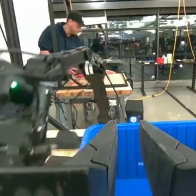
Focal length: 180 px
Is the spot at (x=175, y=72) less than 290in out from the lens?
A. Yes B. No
A.
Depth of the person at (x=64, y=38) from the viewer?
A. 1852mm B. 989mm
A.
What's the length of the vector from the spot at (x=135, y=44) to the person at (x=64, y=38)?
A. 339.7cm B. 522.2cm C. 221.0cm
A.
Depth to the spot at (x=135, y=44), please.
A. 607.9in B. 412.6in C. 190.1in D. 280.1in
C.
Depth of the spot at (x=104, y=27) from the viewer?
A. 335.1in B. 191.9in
B.
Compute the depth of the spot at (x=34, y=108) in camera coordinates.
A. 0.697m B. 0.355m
B.
